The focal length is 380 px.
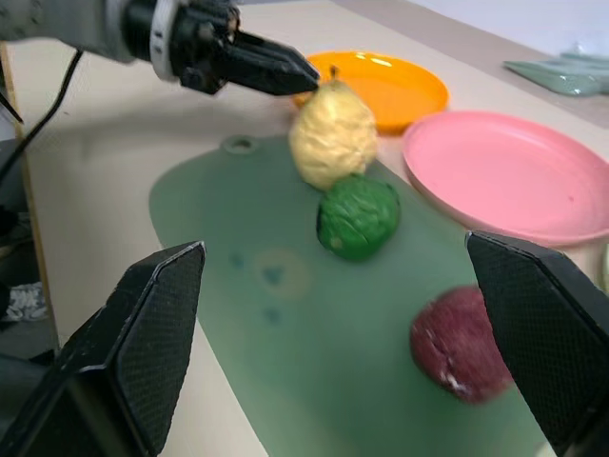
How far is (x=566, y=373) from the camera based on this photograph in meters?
0.06

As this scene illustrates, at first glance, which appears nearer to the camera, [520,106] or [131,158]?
[131,158]

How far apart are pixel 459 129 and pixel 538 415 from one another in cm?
38.2

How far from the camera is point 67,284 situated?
24.2 centimetres

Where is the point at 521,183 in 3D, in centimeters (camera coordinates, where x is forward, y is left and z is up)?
(34.9, -20.5, 4.1)

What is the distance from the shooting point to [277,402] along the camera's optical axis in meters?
0.20

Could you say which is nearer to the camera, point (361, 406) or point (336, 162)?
point (361, 406)

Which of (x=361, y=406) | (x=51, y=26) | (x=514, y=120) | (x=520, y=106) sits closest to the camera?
(x=361, y=406)

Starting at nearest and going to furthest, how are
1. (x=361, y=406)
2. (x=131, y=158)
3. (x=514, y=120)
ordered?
(x=361, y=406)
(x=131, y=158)
(x=514, y=120)

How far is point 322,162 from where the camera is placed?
0.906ft

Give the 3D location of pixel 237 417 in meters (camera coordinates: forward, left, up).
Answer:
(0.191, 0.034, -0.098)

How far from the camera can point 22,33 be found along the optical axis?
0.25m

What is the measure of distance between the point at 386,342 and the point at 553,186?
24.5 centimetres

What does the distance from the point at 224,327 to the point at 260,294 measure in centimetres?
3.2

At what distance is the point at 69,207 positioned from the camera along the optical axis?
0.29 metres

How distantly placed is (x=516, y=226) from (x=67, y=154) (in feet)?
1.30

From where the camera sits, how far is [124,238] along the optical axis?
0.27 m

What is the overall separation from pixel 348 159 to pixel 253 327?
14.0cm

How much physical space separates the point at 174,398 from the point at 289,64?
246 mm

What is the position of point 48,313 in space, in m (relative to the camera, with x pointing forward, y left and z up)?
(0.227, 0.158, -0.054)

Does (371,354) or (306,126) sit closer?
(371,354)

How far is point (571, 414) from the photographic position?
0.06 metres

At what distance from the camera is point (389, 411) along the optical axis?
0.20m
